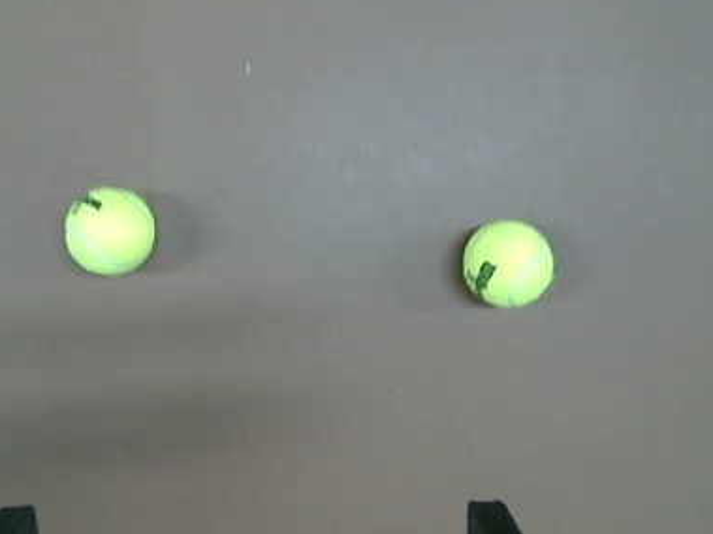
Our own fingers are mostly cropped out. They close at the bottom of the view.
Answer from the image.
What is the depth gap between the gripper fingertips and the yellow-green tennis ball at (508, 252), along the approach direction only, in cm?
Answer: 38.8cm
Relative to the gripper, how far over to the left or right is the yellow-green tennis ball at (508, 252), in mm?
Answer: 170mm to the right
